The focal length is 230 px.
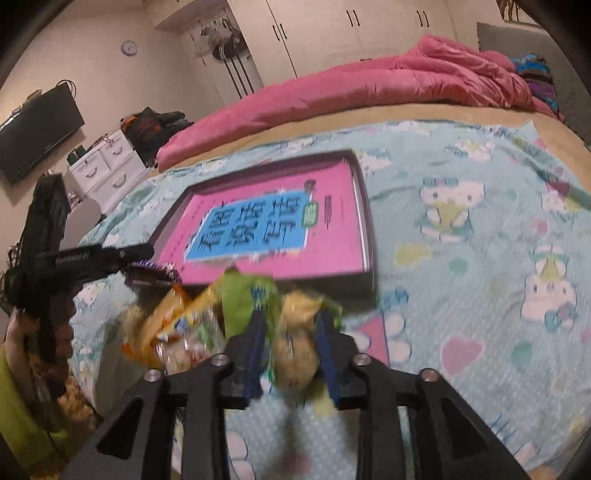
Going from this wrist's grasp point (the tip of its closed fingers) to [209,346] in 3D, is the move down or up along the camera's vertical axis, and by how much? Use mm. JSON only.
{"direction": "down", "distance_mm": 25}

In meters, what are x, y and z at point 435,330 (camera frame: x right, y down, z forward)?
(0.103, 0.053, 0.136)

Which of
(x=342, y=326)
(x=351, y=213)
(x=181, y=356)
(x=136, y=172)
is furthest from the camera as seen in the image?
(x=136, y=172)

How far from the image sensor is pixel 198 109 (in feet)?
7.822

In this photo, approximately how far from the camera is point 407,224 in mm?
218

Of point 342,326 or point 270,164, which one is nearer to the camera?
point 342,326

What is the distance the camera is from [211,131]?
607 mm

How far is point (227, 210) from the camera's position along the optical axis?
33.5 centimetres

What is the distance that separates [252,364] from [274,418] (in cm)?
9.6

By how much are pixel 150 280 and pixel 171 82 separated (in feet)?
9.856

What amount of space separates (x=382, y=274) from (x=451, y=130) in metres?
0.394

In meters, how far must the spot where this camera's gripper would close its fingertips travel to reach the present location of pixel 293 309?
0.032

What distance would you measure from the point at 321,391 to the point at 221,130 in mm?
709

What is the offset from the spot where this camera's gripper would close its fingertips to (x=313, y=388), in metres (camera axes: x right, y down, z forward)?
(0.014, 0.058, 0.016)

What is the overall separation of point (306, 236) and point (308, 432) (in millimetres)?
189

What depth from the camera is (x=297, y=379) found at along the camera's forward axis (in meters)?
0.137

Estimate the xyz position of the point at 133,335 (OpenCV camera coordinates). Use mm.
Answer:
(-170, 82, 187)

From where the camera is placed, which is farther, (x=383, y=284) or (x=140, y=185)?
(x=140, y=185)

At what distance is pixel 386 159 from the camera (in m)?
0.306

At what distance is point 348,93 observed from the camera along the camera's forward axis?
20.31 inches

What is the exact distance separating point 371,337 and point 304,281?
6.8 cm

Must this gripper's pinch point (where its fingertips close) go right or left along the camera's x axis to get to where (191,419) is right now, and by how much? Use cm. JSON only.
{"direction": "left", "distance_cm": 3.1}

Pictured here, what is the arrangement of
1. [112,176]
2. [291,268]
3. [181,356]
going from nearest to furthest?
[181,356], [291,268], [112,176]

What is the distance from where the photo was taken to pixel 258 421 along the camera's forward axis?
138 millimetres

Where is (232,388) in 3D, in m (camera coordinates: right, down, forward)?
(-0.021, 0.045, 0.068)

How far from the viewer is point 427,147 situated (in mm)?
295

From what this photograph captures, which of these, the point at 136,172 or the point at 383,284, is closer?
the point at 383,284
